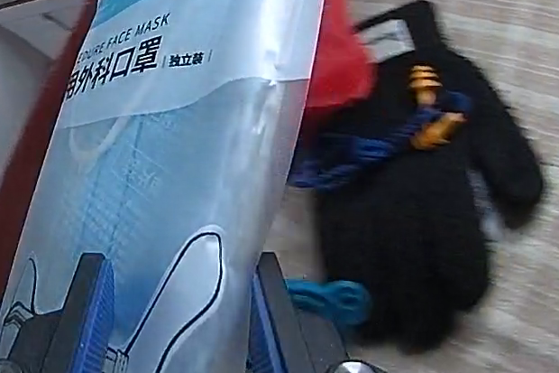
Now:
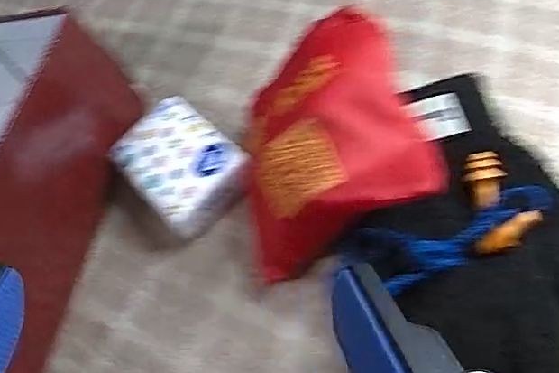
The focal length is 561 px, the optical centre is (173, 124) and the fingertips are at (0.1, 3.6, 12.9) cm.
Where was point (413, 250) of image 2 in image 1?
[355, 147]
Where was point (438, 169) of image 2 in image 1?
[374, 80]
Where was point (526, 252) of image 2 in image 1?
[452, 147]
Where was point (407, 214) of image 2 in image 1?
[361, 119]
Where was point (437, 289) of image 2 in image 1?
[370, 177]
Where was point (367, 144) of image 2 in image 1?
[315, 64]
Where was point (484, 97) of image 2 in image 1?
[438, 19]
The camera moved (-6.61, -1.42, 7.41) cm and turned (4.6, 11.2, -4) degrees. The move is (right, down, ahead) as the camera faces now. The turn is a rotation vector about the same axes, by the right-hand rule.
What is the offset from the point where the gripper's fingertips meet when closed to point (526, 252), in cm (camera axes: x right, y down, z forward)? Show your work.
In image 1: (452, 147)
Lens distortion: too large to triangulate
Depth by eye ≈ 20.2 cm
Right of the camera ≈ 15.2 cm
Down from the camera ≈ 5.5 cm
Offset = (right, down, depth) - fingertips = (15.2, 5.5, 20.2) - (0.1, 3.6, 12.9) = (15.1, 1.9, 7.3) cm
Between the fingers? no
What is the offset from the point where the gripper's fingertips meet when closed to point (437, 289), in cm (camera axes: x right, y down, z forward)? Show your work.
In image 1: (370, 177)
Lens distortion: too large to triangulate
Depth by eye ≈ 21.4 cm
Right of the camera ≈ 11.4 cm
Down from the camera ≈ 7.1 cm
Offset = (right, down, depth) - fingertips = (11.4, 7.1, 21.4) - (0.1, 3.6, 12.9) = (11.3, 3.5, 8.5) cm
Between the fingers? no
